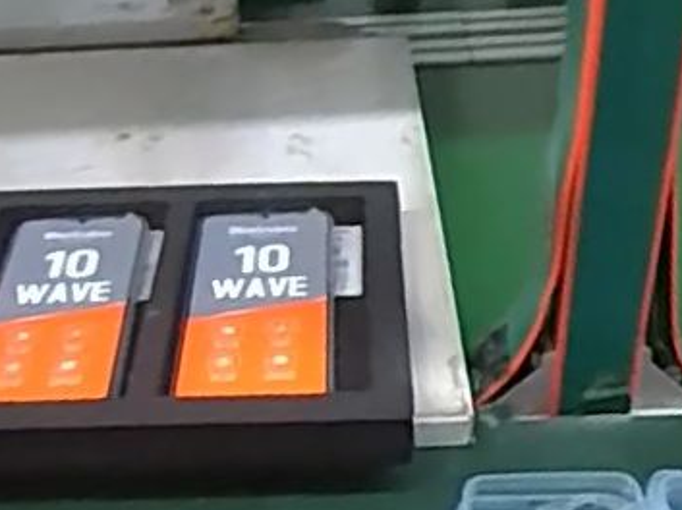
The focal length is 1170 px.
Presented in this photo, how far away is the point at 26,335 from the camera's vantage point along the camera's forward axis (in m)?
0.60

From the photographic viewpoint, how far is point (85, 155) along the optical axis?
2.665 feet

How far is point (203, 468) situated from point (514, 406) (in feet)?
0.53

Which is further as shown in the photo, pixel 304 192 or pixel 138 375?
pixel 304 192

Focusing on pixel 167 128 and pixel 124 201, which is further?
pixel 167 128

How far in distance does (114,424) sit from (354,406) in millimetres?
112

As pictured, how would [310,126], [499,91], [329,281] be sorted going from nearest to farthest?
[329,281]
[310,126]
[499,91]

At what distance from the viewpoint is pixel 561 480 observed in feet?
1.78

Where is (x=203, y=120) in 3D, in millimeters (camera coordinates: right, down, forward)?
(-99, -96, 850)

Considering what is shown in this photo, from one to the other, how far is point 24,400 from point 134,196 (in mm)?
185

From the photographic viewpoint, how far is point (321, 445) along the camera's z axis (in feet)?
1.76

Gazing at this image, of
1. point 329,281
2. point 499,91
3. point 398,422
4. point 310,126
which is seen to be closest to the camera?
point 398,422

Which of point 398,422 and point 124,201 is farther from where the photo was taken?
point 124,201

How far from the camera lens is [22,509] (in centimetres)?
55.8

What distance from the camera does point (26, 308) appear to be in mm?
625

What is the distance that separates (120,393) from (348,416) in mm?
111

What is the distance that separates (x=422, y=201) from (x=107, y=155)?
0.23m

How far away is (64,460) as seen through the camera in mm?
540

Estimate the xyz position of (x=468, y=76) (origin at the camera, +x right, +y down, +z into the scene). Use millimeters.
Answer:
(106, -148, 992)

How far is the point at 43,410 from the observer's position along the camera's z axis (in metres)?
0.54

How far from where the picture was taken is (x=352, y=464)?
546mm

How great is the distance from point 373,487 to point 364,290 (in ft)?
0.44

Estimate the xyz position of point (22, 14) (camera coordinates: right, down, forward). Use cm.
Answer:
(-28.6, -21.5, 105.8)
